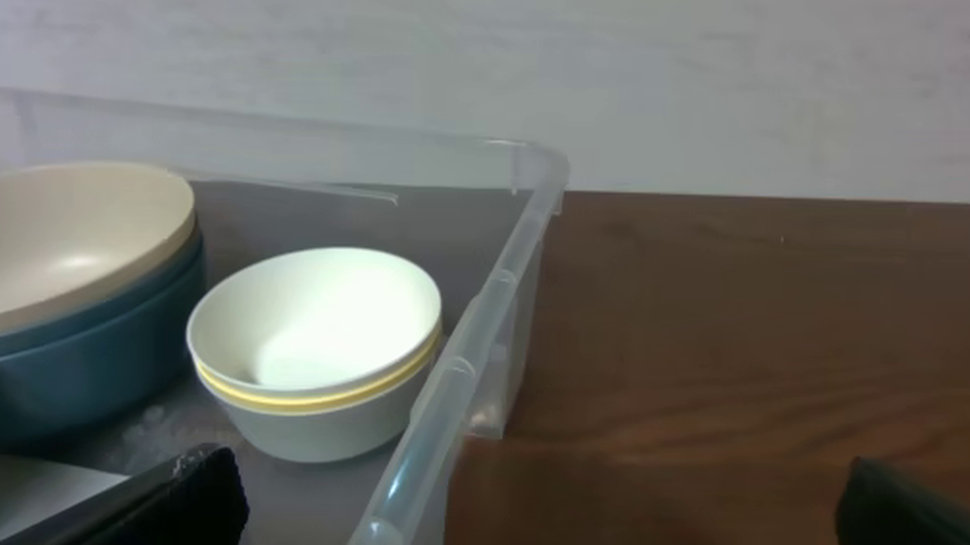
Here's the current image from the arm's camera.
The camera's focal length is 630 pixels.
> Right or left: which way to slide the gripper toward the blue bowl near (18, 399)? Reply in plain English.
To grasp the blue bowl near (18, 399), the jaws have to slide left.
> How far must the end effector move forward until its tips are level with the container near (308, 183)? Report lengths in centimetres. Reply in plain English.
The axial distance from the jaws to the container near (308, 183) is 29 centimetres.
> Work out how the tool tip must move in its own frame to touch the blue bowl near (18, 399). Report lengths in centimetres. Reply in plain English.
In the gripper's frame, the offset from the fingertips to the blue bowl near (18, 399) is 23 centimetres to the left, 9 centimetres down and 15 centimetres forward.
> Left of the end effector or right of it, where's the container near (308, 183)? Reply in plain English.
Relative to the gripper, the container near (308, 183) is on the left.
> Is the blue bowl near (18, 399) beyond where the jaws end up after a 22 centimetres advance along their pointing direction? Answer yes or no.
no
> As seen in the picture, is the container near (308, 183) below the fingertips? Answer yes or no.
No.
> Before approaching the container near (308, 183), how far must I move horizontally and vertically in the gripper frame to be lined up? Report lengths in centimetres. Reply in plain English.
The in-plane displacement from the gripper axis to the container near (308, 183) amounts to 13 centimetres to the left and 3 centimetres down.
